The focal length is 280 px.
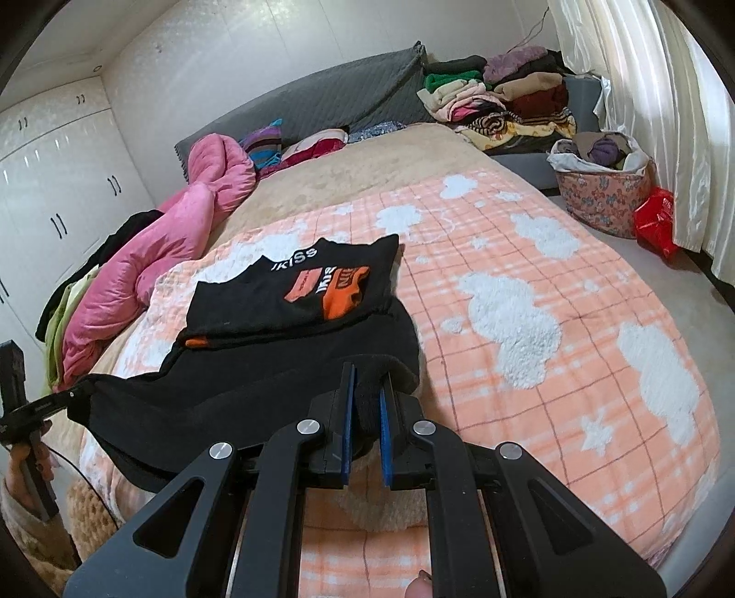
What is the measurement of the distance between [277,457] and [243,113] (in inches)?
95.39

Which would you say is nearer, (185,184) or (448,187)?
(448,187)

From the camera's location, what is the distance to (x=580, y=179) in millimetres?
927

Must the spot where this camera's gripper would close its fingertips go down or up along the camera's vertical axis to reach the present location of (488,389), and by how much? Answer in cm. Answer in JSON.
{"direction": "down", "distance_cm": 3.9}

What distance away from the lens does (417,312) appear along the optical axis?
323mm

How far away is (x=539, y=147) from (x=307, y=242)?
145.0 cm

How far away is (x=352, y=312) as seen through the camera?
1.110 ft

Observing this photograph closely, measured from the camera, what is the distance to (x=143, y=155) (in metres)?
1.92

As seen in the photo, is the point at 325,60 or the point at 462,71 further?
the point at 325,60

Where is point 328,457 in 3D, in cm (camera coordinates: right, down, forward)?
(-1.0, 4.1, 6.6)

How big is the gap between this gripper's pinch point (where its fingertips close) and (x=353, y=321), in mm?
203

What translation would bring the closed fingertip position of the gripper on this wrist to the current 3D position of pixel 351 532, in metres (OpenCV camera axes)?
(-0.012, 0.140, 0.034)

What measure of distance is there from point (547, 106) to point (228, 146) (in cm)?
207.7

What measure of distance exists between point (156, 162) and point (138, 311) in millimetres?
2400

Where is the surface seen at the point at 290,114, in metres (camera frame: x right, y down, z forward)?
(-0.549, -1.375, 1.692)

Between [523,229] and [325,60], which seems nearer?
[523,229]

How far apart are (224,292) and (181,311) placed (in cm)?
14.9

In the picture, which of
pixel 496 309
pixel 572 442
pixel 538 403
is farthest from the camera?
pixel 496 309

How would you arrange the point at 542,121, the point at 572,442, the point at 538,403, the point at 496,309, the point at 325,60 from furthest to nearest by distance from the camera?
the point at 325,60, the point at 542,121, the point at 496,309, the point at 538,403, the point at 572,442

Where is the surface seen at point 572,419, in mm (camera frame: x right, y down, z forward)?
(171, 97, 172)

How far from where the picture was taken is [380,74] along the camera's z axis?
1.51 meters

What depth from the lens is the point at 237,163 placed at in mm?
1559

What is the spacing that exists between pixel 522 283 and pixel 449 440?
0.30 meters

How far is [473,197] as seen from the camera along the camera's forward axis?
51.9 cm

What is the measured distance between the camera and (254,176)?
1.50m

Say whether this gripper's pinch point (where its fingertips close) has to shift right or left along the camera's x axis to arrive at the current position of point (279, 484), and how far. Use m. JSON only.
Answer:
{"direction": "left", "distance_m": 0.020}

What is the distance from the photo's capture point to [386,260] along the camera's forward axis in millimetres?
400
